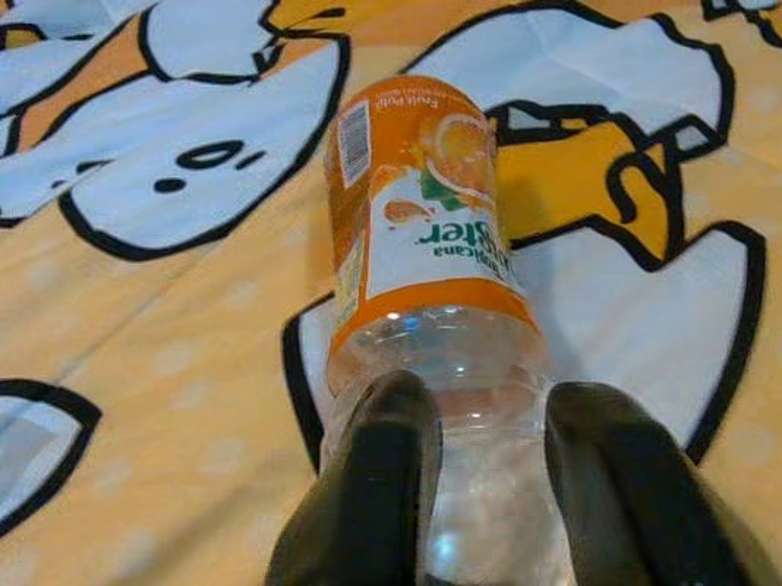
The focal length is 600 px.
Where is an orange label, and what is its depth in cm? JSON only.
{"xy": [410, 154], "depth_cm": 15.7}
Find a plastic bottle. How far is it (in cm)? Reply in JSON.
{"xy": [431, 301], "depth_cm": 13.3}
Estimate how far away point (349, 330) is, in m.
0.137
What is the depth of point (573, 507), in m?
0.093
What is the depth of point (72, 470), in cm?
15.7
